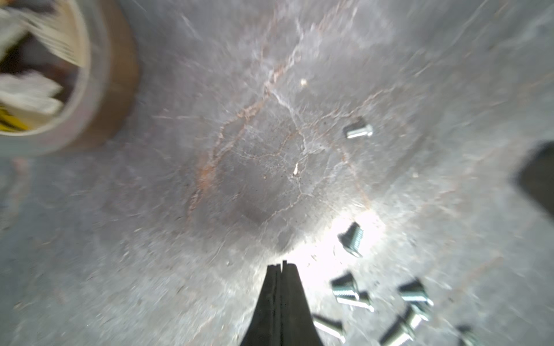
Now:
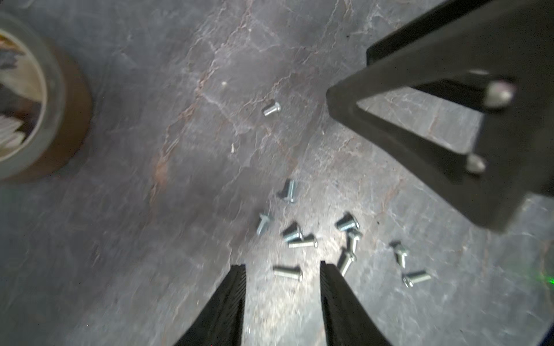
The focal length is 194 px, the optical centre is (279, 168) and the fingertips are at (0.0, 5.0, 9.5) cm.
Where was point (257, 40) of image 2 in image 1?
[360, 30]
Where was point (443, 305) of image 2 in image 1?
out of view
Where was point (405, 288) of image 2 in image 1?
out of view
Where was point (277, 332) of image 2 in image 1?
out of view
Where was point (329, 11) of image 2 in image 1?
[474, 5]
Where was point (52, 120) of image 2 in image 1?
[94, 93]
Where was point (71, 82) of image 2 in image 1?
[117, 47]
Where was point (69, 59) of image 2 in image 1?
[118, 13]
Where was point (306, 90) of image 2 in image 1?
[410, 113]
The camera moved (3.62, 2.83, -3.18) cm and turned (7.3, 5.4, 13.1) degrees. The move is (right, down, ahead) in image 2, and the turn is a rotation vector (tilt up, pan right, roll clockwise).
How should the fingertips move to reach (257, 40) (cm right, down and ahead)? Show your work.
In image 1: (360, 30)
Lens distortion: small
Without the rotation = (360, 30) rotated by (-7.3, -5.4, -13.1) degrees = (307, 56)
Parallax in x = 307 - 257 = 50 px
Pixels from centre = 307 - 279 = 28 px
Depth = (focal length * move right - pixels from centre * move ahead) / parallax = (194 * 3.62 - 28 * (-3.18)) / 50 = (702.28 - (-89.04)) / 50 = 791.32 / 50 = 15.8 cm
Right of the camera ~ -1.8 cm
Down from the camera ~ -9.8 cm
From the fingertips = (right, down, depth) - fingertips = (-1.8, -9.8, 15.8) - (0.0, 5.0, 9.5) = (-1.8, -14.8, 6.3) cm
Between the fingers? no
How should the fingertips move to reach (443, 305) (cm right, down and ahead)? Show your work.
In image 1: out of view, so can't triangulate
Depth ~ 16.4 cm
Right of the camera ~ 13.9 cm
Down from the camera ~ 10.9 cm
From the fingertips = (right, down, depth) - fingertips = (13.9, 10.9, 16.4) - (0.0, 5.0, 9.5) = (13.9, 5.9, 6.9) cm
Between the fingers? no
